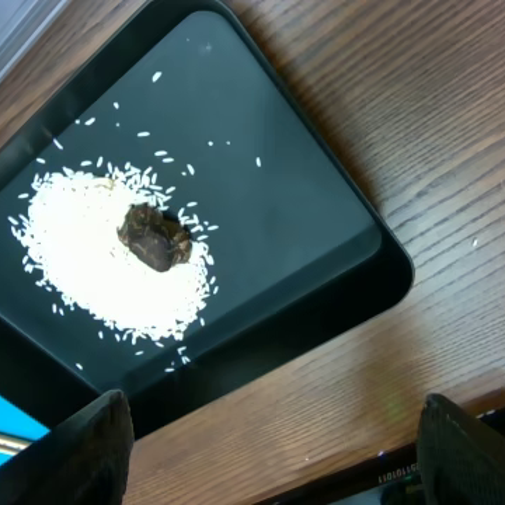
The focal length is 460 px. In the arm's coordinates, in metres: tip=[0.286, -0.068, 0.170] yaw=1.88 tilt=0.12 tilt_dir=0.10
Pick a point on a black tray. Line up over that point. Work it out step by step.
Black tray: pixel (312, 268)
Spot straight below the gripper: (282, 145)
Offset right in the picture ≈ 0.020 m
Offset up in the picture ≈ -0.080 m
Picture right, in the arm's axes = (cos(yaw), sin(yaw)) = (cos(1.88), sin(1.88)) = (-0.304, 0.953)
Picture up, in the arm's axes = (-sin(yaw), cos(yaw)) = (-0.953, -0.304)
Move = offset right × picture right + offset up × picture up = 0.020 × (-0.304, 0.953) + (-0.080) × (-0.953, -0.304) = (0.070, 0.043) m
New position = tip + move = (0.286, -0.068) + (0.070, 0.043) = (0.356, -0.025) m
Distance to move = √(0.070² + 0.043²) = 0.082 m
Lined up to begin with (within 0.02 m)? 0.082 ≥ 0.02, so no
